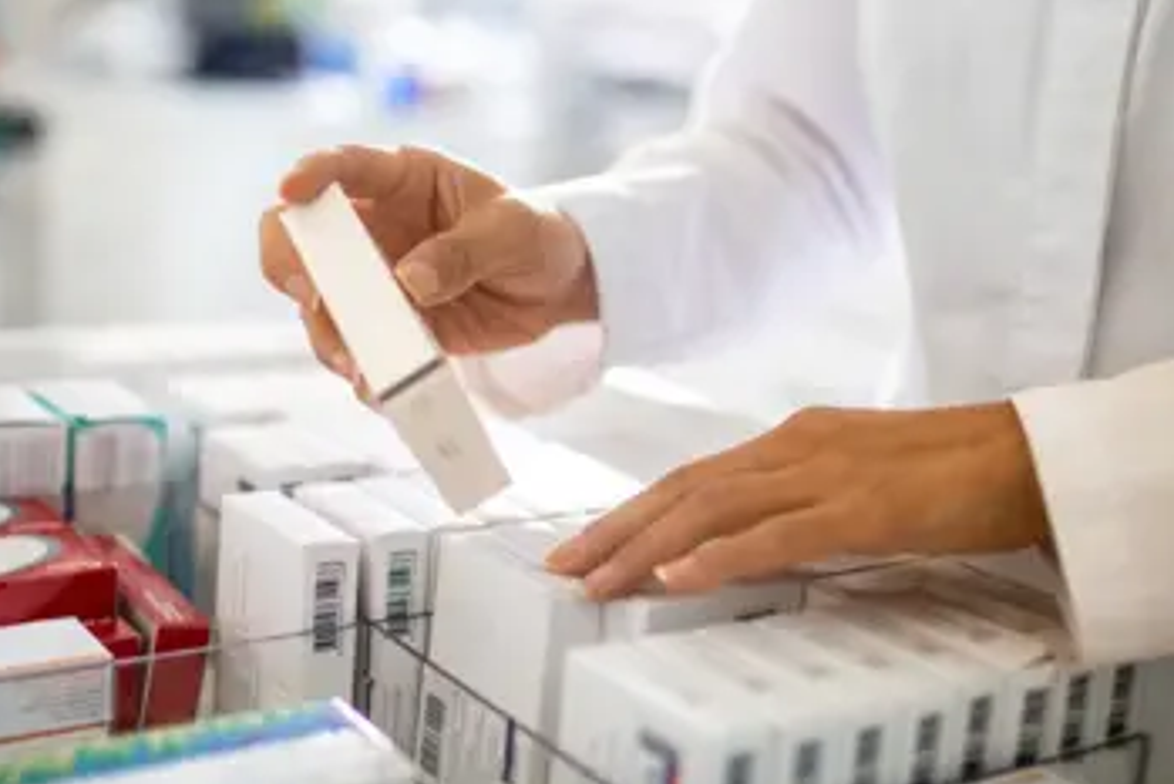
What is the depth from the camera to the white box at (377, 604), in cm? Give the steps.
Edge pixels: (321, 482), (414, 750)
Actual size across the line of sight ≈ 11.3 cm
Size in the image = √((414 − 321)² + (750 − 482)²) = 284 px
Focal length ≈ 1700 px
Distance = focal length × actual size / size in the image = 1700 × 11.3 / 284 = 67.6 cm
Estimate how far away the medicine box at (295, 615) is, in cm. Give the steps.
Edge pixels: (280, 492), (270, 707)
Actual size across the line of sight ≈ 8.5 cm
Size in the image = √((280 − 270)² + (707 − 492)²) = 215 px
Distance = focal length × actual size / size in the image = 1700 × 8.5 / 215 = 67.2 cm
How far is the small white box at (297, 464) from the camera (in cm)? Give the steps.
Edge pixels: (199, 493), (371, 455)
Actual size across the line of sight ≈ 8.3 cm
Size in the image = √((371 − 199)² + (493 − 455)²) = 176 px
Distance = focal length × actual size / size in the image = 1700 × 8.3 / 176 = 80.2 cm
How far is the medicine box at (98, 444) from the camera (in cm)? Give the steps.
Edge pixels: (29, 387), (162, 481)
Actual size across the line of sight ≈ 7.8 cm
Size in the image = √((162 − 29)² + (481 − 387)²) = 163 px
Distance = focal length × actual size / size in the image = 1700 × 7.8 / 163 = 81.3 cm
